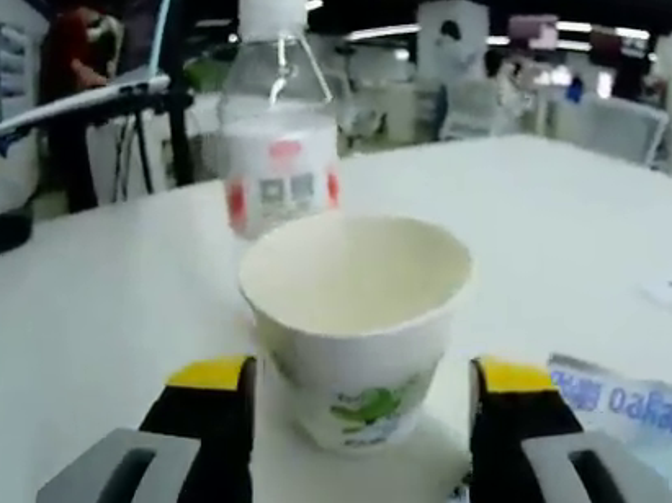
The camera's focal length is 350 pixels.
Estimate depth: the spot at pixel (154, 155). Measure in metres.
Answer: Somewhere near 1.469m.
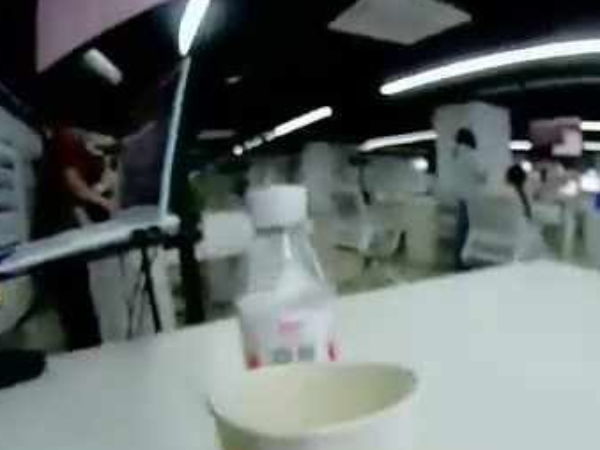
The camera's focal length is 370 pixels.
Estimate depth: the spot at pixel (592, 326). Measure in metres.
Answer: Somewhere near 0.389m.
